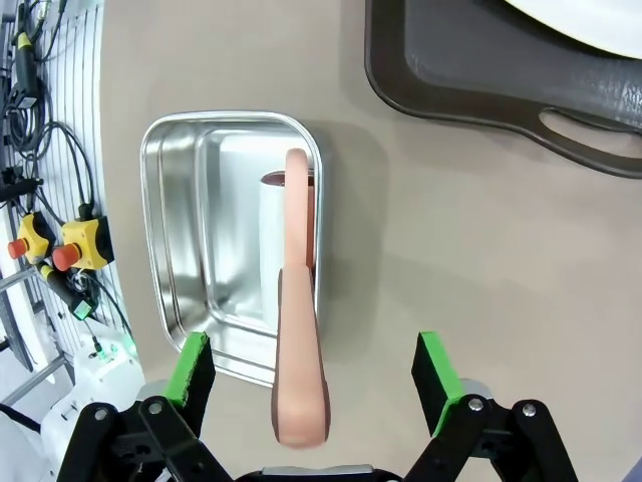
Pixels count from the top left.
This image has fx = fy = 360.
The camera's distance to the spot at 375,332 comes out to 10.5in.
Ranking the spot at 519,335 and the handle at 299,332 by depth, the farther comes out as the spot at 519,335.
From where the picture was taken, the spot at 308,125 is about 9.1in away.
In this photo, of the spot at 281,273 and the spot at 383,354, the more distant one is the spot at 383,354.
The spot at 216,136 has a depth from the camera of 9.9in.
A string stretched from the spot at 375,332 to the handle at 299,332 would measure 5.8in.
